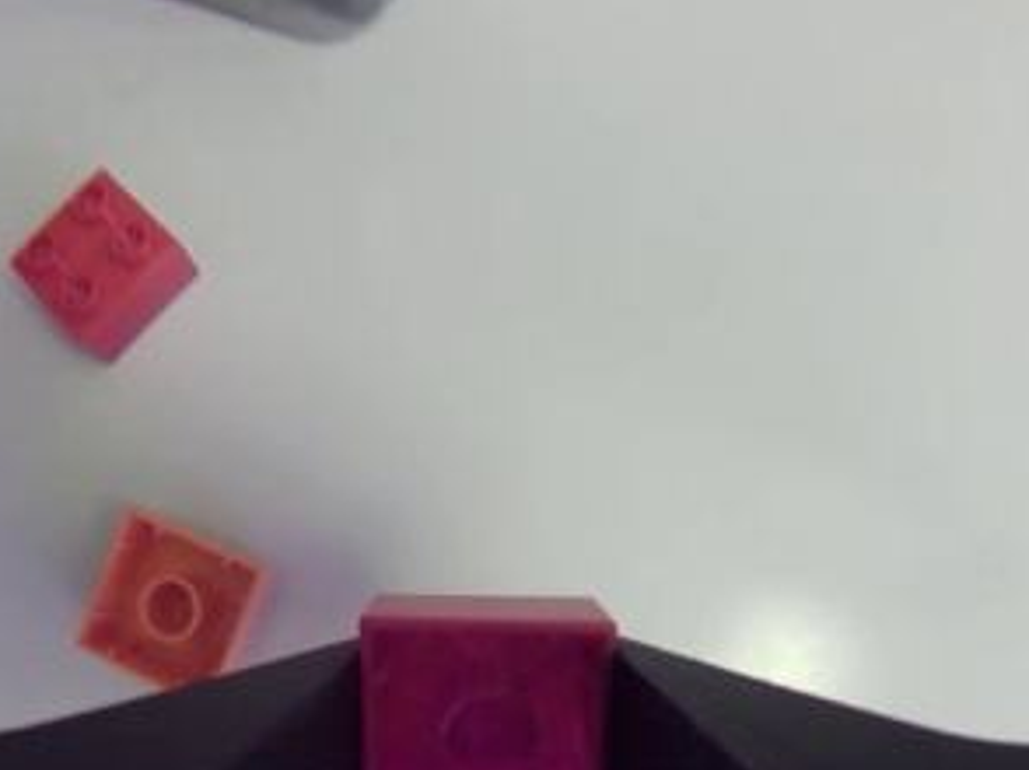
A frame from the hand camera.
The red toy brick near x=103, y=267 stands 2.2 centimeters high.
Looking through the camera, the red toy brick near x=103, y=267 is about 15.7 centimeters away.
